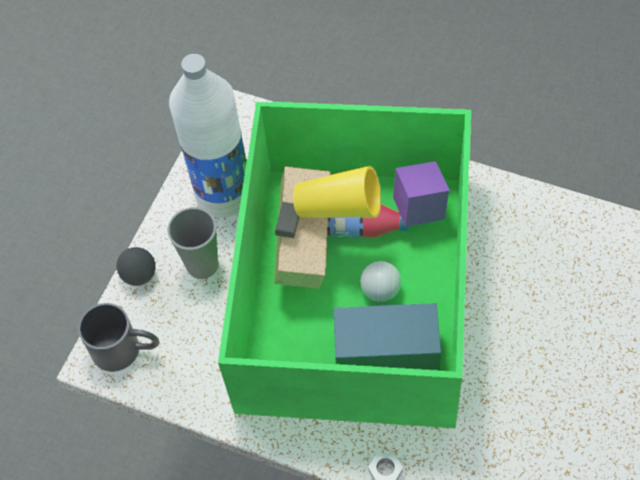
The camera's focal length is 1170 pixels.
Operator: In this picture, how far from the camera is the cup at (194, 234) in metres? Digits only.
Robot: 1.68
Operator: distance camera the cube at (420, 194)
In metres, please. Digits only.
Robot: 1.62
Operator: Give an estimate of the distance between the point at (297, 163) and the cube at (420, 194). In metres, please. Digits only.
Robot: 0.22
